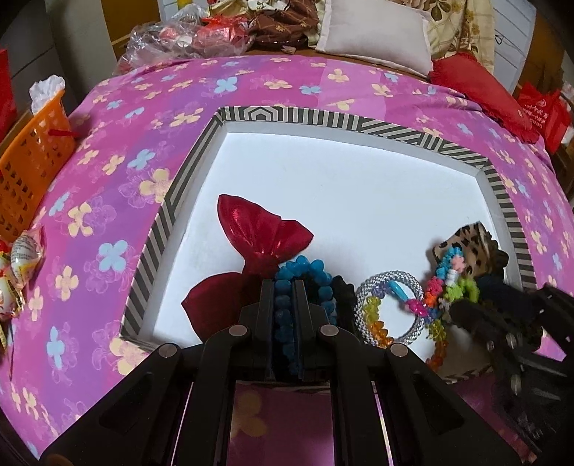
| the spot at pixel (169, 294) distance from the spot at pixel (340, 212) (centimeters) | 14.8 |
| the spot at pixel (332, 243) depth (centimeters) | 16.8 |
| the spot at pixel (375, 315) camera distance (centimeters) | 13.5 |
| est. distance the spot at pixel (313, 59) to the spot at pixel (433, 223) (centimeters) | 44.7 |
